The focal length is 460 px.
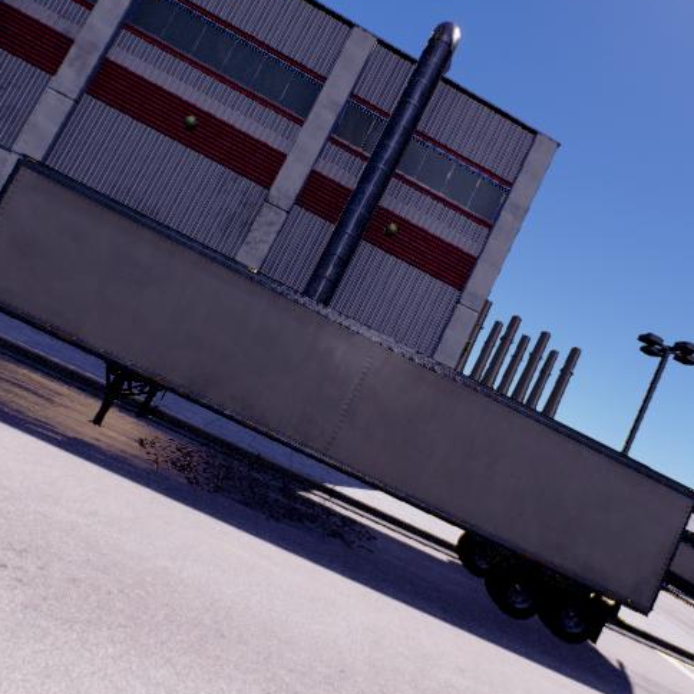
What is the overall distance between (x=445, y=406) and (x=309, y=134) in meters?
12.4

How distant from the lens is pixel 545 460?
928 cm

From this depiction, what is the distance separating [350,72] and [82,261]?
13102mm

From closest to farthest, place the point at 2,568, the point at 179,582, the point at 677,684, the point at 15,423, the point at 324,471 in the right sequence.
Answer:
1. the point at 2,568
2. the point at 179,582
3. the point at 15,423
4. the point at 677,684
5. the point at 324,471

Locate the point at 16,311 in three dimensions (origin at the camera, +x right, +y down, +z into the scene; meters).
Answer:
(-6.17, -0.63, 8.85)

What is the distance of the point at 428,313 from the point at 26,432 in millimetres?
13310

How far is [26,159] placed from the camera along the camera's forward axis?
30.0 ft

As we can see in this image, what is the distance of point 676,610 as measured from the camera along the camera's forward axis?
2458cm

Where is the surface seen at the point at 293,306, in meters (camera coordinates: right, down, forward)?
(-1.05, -0.79, 9.22)

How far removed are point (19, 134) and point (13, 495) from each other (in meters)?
16.2

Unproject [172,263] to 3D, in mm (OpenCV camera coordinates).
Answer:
(-3370, -1608, 9133)

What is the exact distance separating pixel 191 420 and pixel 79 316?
410cm

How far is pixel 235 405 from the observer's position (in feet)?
29.4

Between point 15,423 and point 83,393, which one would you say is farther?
point 83,393

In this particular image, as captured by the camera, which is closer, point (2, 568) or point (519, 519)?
point (2, 568)

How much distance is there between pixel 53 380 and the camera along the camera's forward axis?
424 inches

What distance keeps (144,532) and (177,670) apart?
2.29 m

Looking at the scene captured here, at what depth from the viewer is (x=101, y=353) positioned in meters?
8.86

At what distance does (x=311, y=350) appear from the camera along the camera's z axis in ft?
30.1

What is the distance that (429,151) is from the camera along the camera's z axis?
1797cm

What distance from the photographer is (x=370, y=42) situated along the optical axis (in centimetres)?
1768

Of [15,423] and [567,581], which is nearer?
[15,423]

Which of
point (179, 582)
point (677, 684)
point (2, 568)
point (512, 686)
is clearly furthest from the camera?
point (677, 684)
